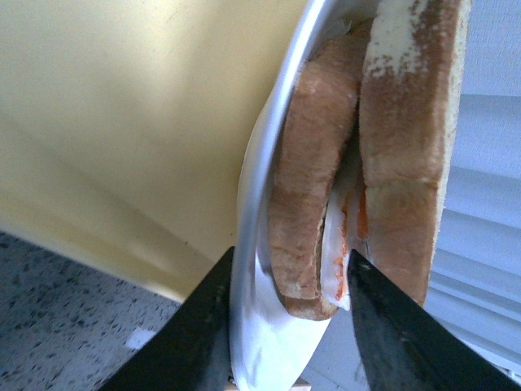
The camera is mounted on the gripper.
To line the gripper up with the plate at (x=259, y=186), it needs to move 0.009 metres left.
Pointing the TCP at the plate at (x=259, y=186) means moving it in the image up.
